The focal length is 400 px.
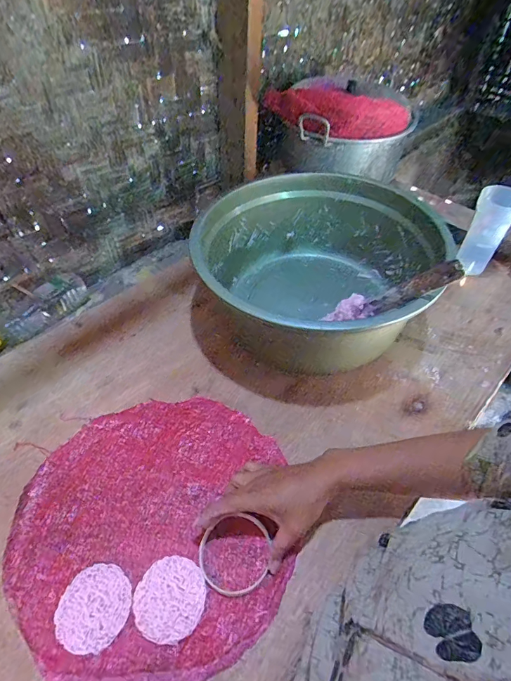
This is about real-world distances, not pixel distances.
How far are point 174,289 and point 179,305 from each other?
4.5 centimetres

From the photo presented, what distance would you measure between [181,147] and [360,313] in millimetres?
623

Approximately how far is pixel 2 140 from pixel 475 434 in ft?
2.803

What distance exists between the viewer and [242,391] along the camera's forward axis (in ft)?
2.117

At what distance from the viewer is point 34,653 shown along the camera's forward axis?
417mm

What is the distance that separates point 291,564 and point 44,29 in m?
0.864

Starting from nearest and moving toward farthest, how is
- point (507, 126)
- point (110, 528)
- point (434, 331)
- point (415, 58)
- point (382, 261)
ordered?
point (110, 528)
point (434, 331)
point (382, 261)
point (415, 58)
point (507, 126)

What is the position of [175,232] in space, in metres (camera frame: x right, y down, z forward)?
(-0.213, -0.286, 1.053)

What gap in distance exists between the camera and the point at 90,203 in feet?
2.795

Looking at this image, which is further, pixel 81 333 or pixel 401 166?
pixel 401 166

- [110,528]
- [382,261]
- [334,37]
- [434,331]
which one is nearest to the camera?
[110,528]

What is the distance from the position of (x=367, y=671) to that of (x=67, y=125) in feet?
2.923

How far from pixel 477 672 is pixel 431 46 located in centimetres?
173.7

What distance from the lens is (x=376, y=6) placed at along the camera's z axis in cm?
102.4

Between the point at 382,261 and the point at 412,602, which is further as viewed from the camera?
the point at 382,261

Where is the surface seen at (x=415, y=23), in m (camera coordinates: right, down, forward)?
(0.471, -0.936, 1.165)

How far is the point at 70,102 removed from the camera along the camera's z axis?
28.32 inches

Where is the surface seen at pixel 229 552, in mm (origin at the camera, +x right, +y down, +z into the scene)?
(-32, 259, 485)

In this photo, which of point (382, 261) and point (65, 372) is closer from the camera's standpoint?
point (65, 372)

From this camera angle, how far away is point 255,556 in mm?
481

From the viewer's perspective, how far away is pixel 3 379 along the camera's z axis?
0.651 metres

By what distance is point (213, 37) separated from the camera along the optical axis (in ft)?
2.648

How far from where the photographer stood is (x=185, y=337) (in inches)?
28.87
